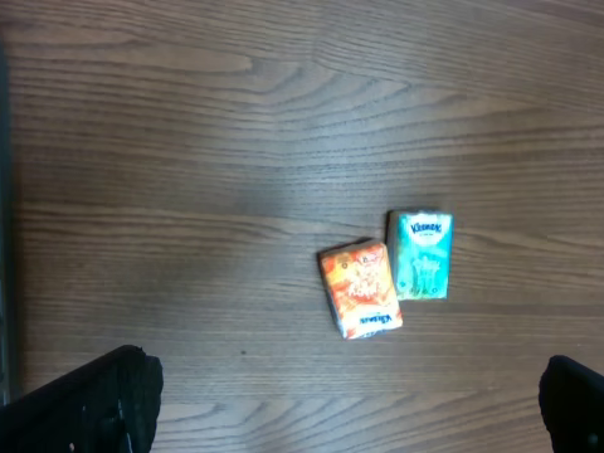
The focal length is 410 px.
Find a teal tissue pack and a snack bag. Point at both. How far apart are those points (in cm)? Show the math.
Teal tissue pack: pixel (419, 228), depth ≈ 33.5 cm
Snack bag: pixel (355, 268), depth ≈ 32.5 cm
Difference in the image plane ≈ 6.2 cm
Depth difference = 33.5 − 32.5 = 1.0 cm
Distance = √(difference in the image plane² + depth difference²) = √(6.2² + 1.0²) = 6.3 cm
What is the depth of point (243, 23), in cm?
30.6
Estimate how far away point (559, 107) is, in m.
0.39
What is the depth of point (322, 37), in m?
0.32
